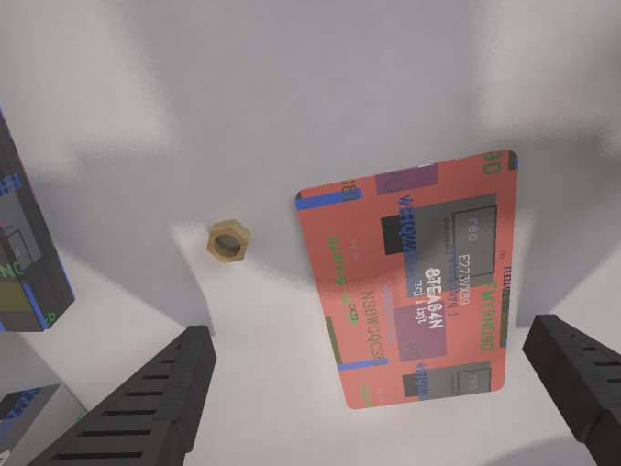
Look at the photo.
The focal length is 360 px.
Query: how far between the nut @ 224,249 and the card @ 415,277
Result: about 5 cm
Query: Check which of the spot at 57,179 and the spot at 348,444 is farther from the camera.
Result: the spot at 348,444
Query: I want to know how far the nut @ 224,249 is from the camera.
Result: about 10 cm
